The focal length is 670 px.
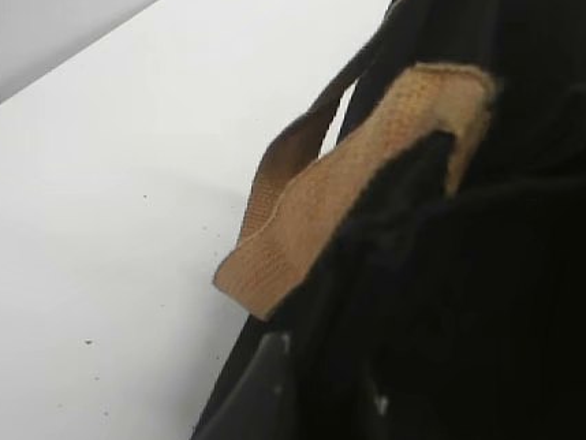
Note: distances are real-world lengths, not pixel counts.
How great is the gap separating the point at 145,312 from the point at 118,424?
2.49 inches

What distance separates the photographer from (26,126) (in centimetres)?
44.1

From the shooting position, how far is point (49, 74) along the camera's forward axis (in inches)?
19.27

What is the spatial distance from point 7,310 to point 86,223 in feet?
0.234

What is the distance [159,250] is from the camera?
14.78 inches

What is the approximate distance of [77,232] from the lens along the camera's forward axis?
1.236ft

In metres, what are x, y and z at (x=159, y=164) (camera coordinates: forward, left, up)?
(0.434, 0.086, 0.036)

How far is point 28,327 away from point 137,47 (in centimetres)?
28.5

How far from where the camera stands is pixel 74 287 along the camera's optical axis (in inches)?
13.65

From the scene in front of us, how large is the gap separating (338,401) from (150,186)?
1.110 feet

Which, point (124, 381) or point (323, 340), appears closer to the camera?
point (323, 340)

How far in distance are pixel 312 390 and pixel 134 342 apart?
0.244 meters

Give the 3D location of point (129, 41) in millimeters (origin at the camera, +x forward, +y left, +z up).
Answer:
(541, 131, 143)

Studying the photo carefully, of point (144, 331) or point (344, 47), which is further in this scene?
point (344, 47)

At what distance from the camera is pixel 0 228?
37.0 cm

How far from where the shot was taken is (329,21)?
0.632m

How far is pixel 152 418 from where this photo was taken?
29.9 cm

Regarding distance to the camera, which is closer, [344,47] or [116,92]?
[116,92]

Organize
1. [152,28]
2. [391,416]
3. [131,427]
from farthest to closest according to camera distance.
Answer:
[152,28]
[131,427]
[391,416]

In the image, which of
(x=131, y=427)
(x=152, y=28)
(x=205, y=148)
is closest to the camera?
(x=131, y=427)

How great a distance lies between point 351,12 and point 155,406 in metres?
0.470

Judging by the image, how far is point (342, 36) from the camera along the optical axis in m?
0.614

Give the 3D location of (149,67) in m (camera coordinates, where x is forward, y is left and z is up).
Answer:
(0.519, 0.110, 0.117)
